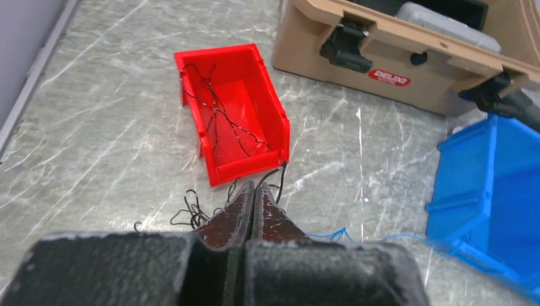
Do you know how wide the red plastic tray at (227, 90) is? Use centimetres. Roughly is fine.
12

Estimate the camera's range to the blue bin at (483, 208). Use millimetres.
374

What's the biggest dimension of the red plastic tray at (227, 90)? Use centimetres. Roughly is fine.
18

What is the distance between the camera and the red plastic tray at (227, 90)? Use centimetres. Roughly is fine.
45

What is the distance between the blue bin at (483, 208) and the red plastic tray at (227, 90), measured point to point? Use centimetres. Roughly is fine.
41

